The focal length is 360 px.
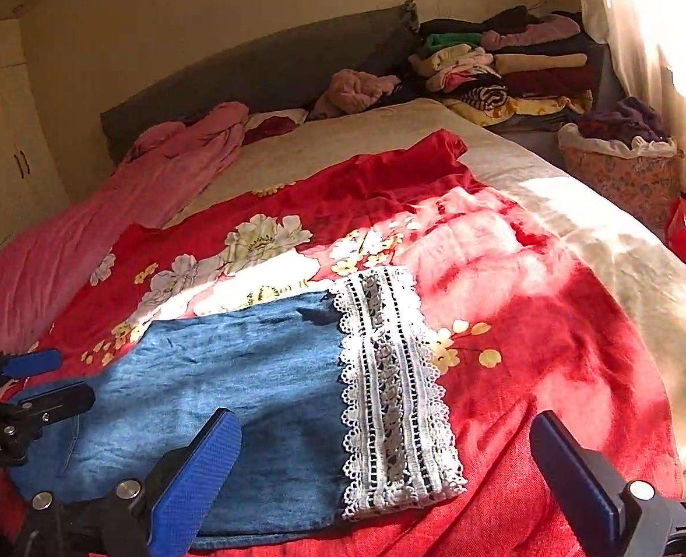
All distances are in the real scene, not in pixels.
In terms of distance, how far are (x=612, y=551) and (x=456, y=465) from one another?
0.118 m

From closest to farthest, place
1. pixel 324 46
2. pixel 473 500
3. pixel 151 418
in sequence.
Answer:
pixel 473 500 → pixel 151 418 → pixel 324 46

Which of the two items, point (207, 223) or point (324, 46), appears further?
point (324, 46)

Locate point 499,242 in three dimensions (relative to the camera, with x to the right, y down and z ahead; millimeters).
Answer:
(164, -41, 352)

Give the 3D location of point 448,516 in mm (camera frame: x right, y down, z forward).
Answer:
(53, 125, 152)

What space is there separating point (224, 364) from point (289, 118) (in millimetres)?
1701

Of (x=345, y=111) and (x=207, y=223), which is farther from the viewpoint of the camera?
(x=345, y=111)

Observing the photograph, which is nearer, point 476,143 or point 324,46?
point 476,143

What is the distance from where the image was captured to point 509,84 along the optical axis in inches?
55.55

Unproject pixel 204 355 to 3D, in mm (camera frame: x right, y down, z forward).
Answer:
(-132, 69, 313)

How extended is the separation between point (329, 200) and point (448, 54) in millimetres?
1415

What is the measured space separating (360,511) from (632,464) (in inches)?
6.12

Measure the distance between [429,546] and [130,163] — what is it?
5.083 feet

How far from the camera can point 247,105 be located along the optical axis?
1.853 m

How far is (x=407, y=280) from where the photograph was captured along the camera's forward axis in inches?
11.64

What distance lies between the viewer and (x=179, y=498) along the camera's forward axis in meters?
0.072

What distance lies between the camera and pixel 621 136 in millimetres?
1020

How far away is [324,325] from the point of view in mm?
306

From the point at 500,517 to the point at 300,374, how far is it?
18.1 cm

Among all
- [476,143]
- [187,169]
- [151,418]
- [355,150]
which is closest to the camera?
[151,418]

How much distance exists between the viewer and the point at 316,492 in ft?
0.606

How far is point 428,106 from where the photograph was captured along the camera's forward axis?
1.362m

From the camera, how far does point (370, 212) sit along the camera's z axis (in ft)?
1.668
